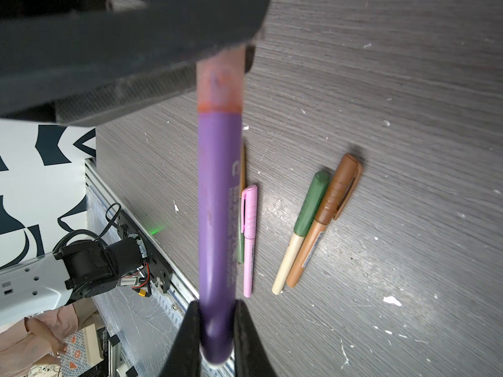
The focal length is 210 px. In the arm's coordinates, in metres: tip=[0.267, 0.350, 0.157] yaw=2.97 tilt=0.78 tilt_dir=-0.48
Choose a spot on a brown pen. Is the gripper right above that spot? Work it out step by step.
Brown pen: pixel (348, 172)
Where the gripper would land: (322, 224)
Offset right in the picture ≈ 0.015 m
Offset up in the picture ≈ 0.045 m
Picture right, in the arm's axes = (cos(yaw), sin(yaw)) = (cos(2.97), sin(2.97)) = (-0.985, 0.171)
Picture up, in the arm's axes = (-sin(yaw), cos(yaw)) = (-0.171, -0.985)
Move = offset right × picture right + offset up × picture up = 0.015 × (-0.985, 0.171) + 0.045 × (-0.171, -0.985) = (-0.022, -0.042) m
Goal = tip + move = (0.267, 0.350) + (-0.022, -0.042) = (0.245, 0.308) m
Length of the move = √((-0.022)² + (-0.042)²) = 0.047 m
Lined up (within 0.02 m)? 0.047 ≥ 0.02, so no
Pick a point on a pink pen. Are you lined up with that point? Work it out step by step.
Pink pen: pixel (250, 193)
Where the gripper would land: (322, 224)
Offset right in the picture ≈ -0.074 m
Offset up in the picture ≈ 0.013 m
Picture right, in the arm's axes = (cos(yaw), sin(yaw)) = (cos(2.97), sin(2.97)) = (-0.985, 0.171)
Picture up, in the arm's axes = (-sin(yaw), cos(yaw)) = (-0.171, -0.985)
Move = offset right × picture right + offset up × picture up = -0.074 × (-0.985, 0.171) + 0.013 × (-0.171, -0.985) = (0.071, -0.025) m
Goal = tip + move = (0.267, 0.350) + (0.071, -0.025) = (0.338, 0.325) m
Length of the move = √(0.071² + (-0.025)²) = 0.075 m
Lined up (within 0.02 m)? 0.075 ≥ 0.02, so no
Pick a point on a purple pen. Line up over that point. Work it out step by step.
Purple pen: pixel (220, 98)
Where the gripper would land: (322, 224)
Offset right in the picture ≈ 0.009 m, after correcting for the viewing angle (in raw pixels, the point is left of the landing spot)
Offset up in the picture ≈ 0.082 m
Picture right, in the arm's axes = (cos(yaw), sin(yaw)) = (cos(2.97), sin(2.97)) = (-0.985, 0.171)
Picture up, in the arm's axes = (-sin(yaw), cos(yaw)) = (-0.171, -0.985)
Move = offset right × picture right + offset up × picture up = 0.009 × (-0.985, 0.171) + 0.082 × (-0.171, -0.985) = (-0.023, -0.079) m
Goal = tip + move = (0.267, 0.350) + (-0.023, -0.079) = (0.244, 0.271) m
Length of the move = √((-0.023)² + (-0.079)²) = 0.082 m
Lined up before the move (within 0.02 m)? 0.082 ≥ 0.02, so no
